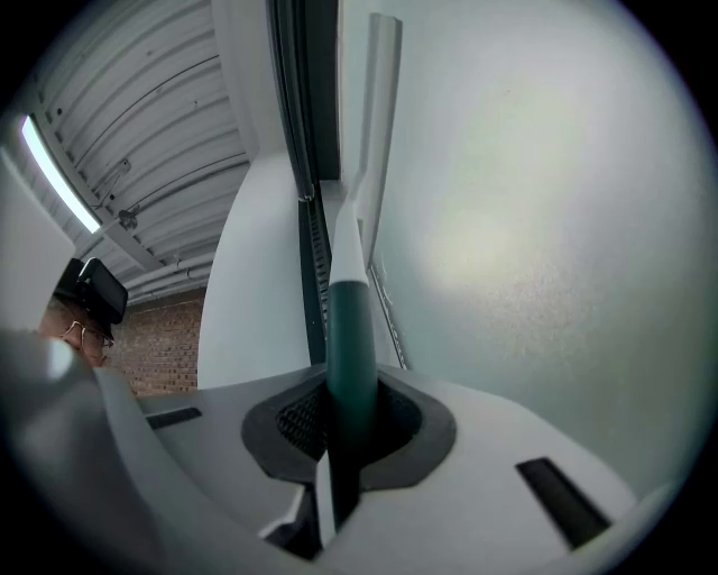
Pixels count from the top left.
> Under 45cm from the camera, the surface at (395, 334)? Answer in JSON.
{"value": true}
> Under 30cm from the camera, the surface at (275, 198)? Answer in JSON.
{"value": false}
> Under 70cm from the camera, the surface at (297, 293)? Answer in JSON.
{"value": true}
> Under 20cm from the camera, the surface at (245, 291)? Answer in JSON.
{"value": false}
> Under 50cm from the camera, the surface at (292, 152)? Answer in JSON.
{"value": true}
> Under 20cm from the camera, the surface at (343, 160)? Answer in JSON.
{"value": false}
